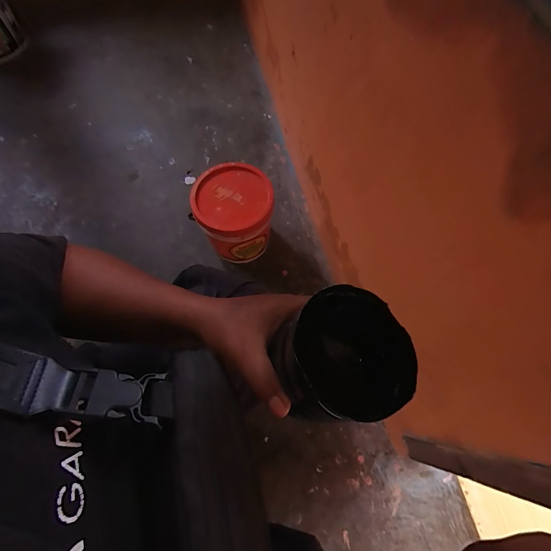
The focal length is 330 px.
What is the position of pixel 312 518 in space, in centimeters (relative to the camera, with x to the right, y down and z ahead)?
(7.8, 51.2, 69.2)

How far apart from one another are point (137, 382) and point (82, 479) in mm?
70

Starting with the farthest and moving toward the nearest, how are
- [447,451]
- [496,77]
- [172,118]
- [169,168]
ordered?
[172,118]
[169,168]
[447,451]
[496,77]

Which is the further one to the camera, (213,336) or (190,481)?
(213,336)

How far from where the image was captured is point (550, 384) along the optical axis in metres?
0.28

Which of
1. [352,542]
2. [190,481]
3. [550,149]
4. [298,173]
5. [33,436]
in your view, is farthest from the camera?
[298,173]

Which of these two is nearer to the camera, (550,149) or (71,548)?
(71,548)

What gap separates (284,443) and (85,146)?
119.0cm

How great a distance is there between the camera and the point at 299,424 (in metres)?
0.77

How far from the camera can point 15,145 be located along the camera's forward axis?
3.789 ft

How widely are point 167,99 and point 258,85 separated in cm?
32.3

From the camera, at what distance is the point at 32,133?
118.0 centimetres

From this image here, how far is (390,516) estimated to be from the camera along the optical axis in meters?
0.69

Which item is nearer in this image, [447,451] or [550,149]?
[550,149]

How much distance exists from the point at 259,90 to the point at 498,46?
102.8 centimetres

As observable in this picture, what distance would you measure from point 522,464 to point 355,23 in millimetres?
604

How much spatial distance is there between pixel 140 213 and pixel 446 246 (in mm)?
881

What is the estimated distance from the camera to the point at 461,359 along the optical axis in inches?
15.94

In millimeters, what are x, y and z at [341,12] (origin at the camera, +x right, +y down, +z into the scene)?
(105, -421, 526)

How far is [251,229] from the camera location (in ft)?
2.50

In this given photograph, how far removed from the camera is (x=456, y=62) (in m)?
0.32

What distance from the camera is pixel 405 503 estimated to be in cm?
71.1

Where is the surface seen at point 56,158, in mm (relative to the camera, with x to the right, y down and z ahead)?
(-780, -418, 1173)
